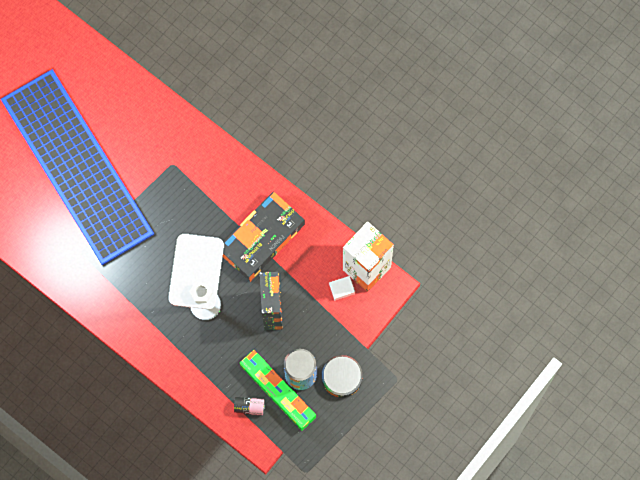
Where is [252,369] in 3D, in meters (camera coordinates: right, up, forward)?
(-0.141, -0.270, 4.307)

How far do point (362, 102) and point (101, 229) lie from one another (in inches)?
47.85

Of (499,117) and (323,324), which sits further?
(499,117)

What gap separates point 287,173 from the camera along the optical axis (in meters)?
5.377

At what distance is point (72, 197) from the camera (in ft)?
14.517

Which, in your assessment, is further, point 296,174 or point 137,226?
point 296,174

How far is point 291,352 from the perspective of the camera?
423.2 centimetres

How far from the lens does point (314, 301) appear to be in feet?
14.374

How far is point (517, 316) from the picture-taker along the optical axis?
5282 mm

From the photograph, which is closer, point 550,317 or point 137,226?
point 137,226

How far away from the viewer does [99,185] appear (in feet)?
14.537

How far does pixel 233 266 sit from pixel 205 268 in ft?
1.075

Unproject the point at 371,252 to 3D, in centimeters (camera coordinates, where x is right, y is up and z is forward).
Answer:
(10.5, -2.5, 419.8)

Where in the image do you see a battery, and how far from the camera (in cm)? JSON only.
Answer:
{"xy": [249, 406], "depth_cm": 429.5}

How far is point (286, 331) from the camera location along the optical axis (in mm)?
4366

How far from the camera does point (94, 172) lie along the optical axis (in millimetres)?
4435

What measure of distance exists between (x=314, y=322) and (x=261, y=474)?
0.927 metres

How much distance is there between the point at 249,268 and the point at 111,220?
12.52 inches
